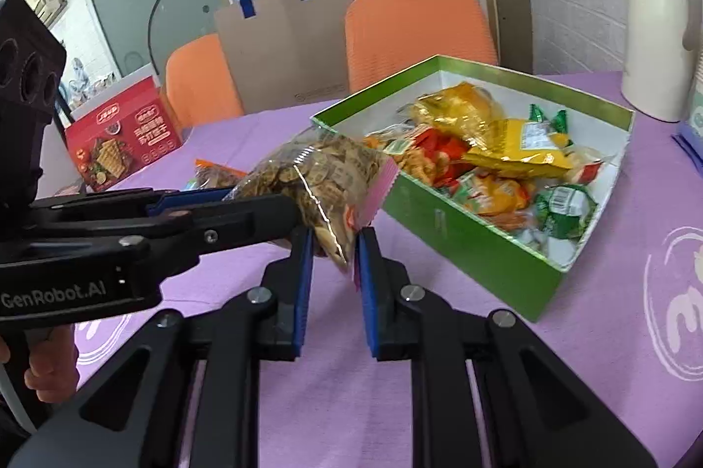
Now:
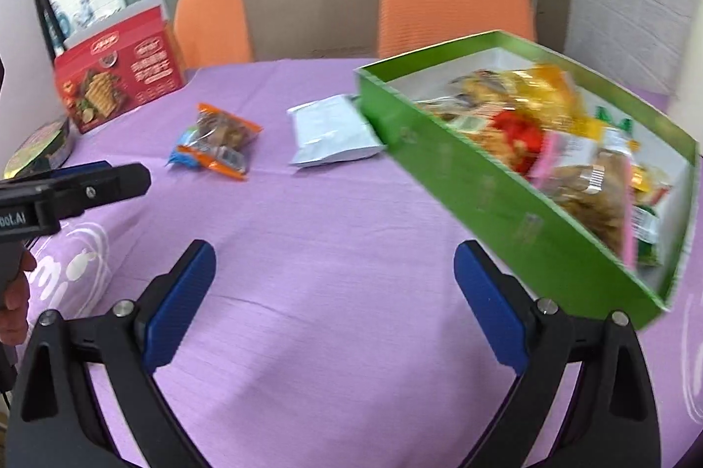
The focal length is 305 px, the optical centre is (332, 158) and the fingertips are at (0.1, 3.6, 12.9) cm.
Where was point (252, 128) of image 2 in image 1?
[240, 175]
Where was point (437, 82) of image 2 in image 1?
[386, 113]
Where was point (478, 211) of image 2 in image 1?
[406, 215]
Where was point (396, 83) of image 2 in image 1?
[348, 122]
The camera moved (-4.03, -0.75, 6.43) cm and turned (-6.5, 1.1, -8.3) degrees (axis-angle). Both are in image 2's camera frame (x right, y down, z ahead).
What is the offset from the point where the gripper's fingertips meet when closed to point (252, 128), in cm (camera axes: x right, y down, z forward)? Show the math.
In image 1: (240, 175)
Lens distortion: too large to triangulate
Estimated depth: about 29.9 cm
Right of the camera: about -8.1 cm
Down from the camera: about -3.1 cm
Offset = (right, down, depth) - fingertips = (-8.1, -3.1, 29.9) - (0.1, 3.6, 12.9) = (-8.2, -6.7, 17.0) cm
Is that point where the fingertips would close? no
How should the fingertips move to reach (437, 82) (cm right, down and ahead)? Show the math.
In image 1: (386, 113)
Lens distortion: too large to triangulate
Estimated depth: about 29.8 cm
Right of the camera: about 11.0 cm
Down from the camera: about -8.0 cm
Offset = (right, down, depth) - fingertips = (11.0, -8.0, 29.8) - (0.1, 3.6, 12.9) = (10.9, -11.6, 16.9) cm
Is that point where the fingertips would close? no
